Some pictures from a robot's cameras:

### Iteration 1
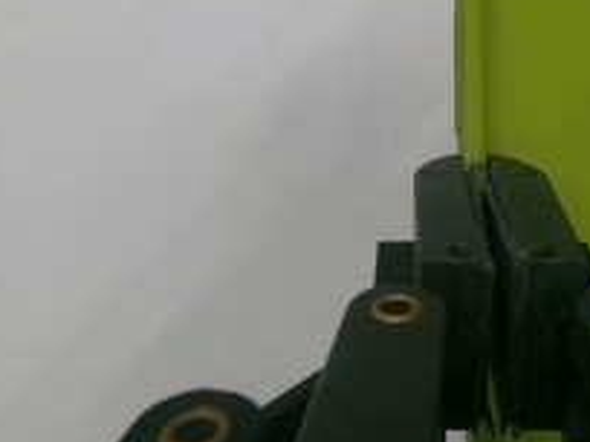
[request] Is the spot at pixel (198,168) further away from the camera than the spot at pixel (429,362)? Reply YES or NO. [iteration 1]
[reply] YES
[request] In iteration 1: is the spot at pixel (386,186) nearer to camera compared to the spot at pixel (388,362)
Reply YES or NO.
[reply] NO

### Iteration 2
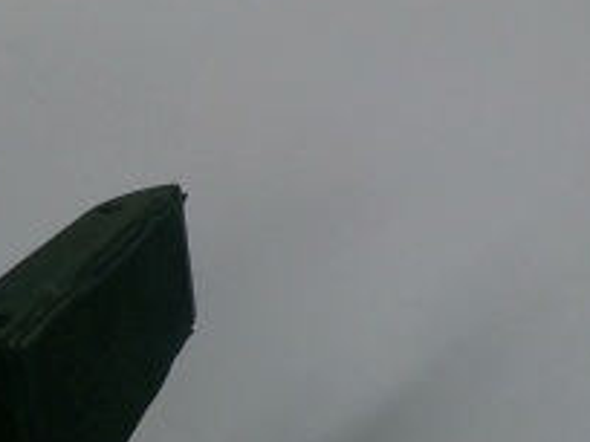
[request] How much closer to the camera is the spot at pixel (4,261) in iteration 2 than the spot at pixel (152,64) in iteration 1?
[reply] 0.067 m
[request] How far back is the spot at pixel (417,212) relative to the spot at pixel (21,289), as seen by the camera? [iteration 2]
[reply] roughly 0.129 m
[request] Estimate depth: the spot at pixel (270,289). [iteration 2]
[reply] roughly 0.181 m
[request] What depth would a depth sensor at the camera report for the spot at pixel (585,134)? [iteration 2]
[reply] roughly 0.223 m
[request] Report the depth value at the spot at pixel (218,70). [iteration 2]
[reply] roughly 0.254 m
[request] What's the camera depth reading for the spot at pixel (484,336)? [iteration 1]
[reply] roughly 0.073 m
